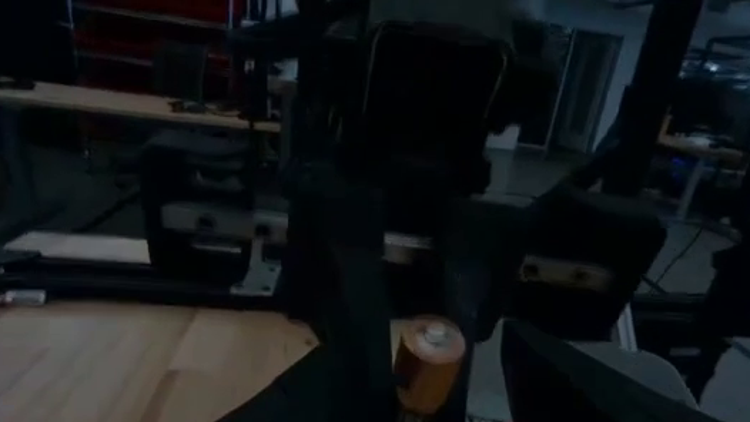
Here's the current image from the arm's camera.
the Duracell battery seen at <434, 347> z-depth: 0.096 meters
